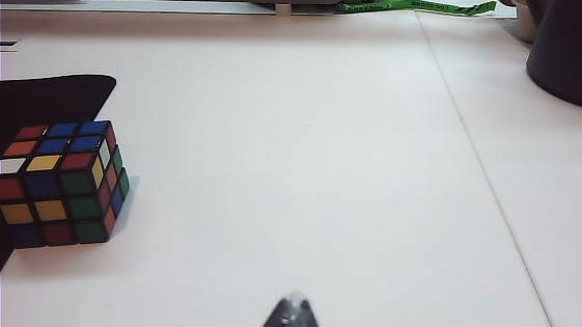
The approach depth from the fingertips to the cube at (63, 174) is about 153 mm.
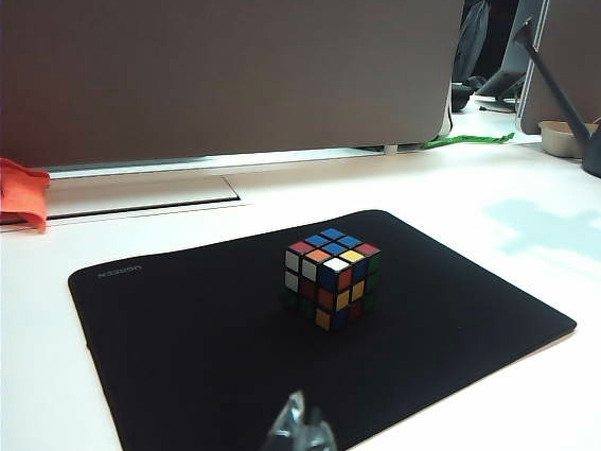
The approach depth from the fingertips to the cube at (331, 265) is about 246 mm.
